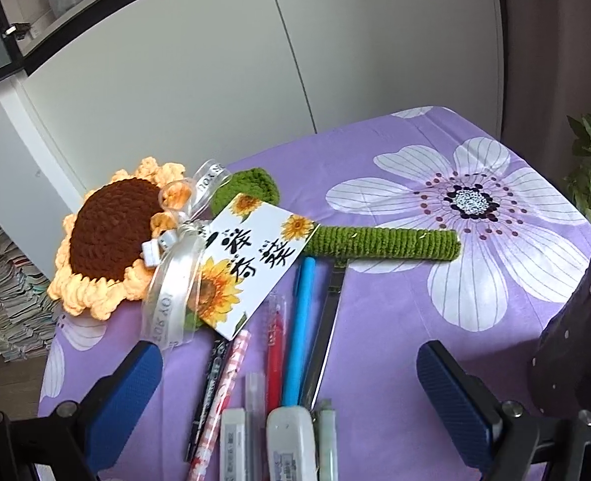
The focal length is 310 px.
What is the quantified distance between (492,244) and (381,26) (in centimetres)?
50.1

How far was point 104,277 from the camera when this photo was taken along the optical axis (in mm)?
246

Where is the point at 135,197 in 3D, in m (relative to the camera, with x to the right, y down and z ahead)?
(-0.158, -0.044, 0.272)

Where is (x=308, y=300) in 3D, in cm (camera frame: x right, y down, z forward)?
(0.9, 4.2, 21.4)

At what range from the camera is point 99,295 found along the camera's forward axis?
231 mm

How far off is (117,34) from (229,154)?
0.344 m

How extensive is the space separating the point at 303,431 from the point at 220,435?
5.6 centimetres

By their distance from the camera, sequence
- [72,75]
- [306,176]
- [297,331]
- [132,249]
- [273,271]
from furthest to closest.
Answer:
[72,75] → [306,176] → [132,249] → [273,271] → [297,331]

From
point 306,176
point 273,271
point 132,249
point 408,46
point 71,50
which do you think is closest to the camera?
point 273,271

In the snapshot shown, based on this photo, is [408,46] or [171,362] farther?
[408,46]

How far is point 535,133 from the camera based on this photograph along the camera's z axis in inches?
23.41

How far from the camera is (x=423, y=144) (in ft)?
1.073

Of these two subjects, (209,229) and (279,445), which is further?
(209,229)

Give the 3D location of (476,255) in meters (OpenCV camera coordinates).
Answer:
(0.139, 0.010, 0.206)

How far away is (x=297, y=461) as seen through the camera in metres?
0.126

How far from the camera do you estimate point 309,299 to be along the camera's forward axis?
21.6 cm

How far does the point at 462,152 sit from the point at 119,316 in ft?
1.327

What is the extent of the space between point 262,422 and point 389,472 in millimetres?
81

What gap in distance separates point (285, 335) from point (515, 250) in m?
0.192

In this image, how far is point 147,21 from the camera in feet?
1.260

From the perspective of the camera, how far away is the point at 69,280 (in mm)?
245

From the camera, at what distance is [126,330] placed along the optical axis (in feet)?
0.805

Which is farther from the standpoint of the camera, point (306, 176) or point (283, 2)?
point (283, 2)
